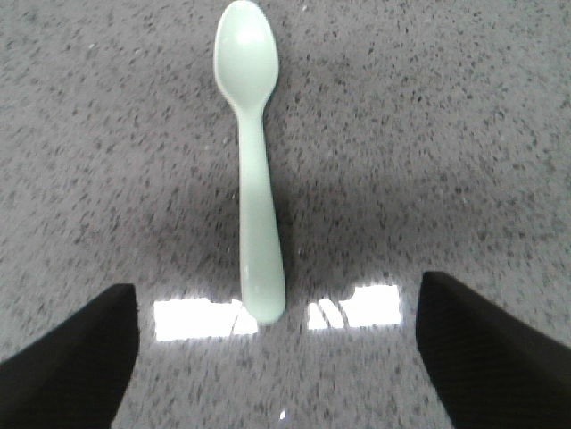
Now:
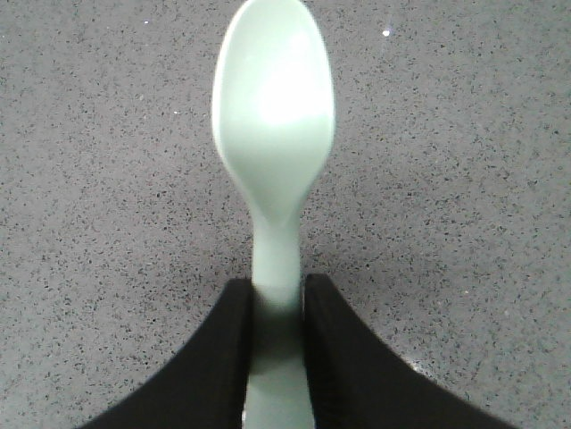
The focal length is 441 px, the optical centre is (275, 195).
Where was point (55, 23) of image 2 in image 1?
out of view
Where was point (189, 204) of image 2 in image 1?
[116, 201]
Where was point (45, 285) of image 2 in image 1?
out of view
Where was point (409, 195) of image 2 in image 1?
[456, 192]
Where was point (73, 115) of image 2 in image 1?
out of view
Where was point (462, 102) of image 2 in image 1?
[549, 41]
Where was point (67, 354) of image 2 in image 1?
out of view
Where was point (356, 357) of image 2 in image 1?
on the gripper
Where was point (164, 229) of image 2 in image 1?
[78, 241]
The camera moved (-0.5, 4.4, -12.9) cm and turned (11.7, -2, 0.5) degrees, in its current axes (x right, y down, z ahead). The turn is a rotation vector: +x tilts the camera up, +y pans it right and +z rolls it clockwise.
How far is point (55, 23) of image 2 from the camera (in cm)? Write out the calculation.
Match in image 1: out of view, so can't triangulate
Estimated depth ≈ 40.6 cm
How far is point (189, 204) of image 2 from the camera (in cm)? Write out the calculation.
Match in image 1: (116, 201)
Lens distortion: small
With the camera's turn undone = (116, 201) rotated by (-11.7, 2, -0.5) degrees = (130, 293)
Disparity in y = 293 − 204 = 89 px
Pixels from centre = 293 − 195 = 98 px
Depth = (focal length × move down − pixels from centre × move ahead) / disparity = (441 × 4.4 − 98 × (-12.9)) / 89 = (1940.4 − (-1264.2)) / 89 = 3204.6 / 89 = 36.0 cm
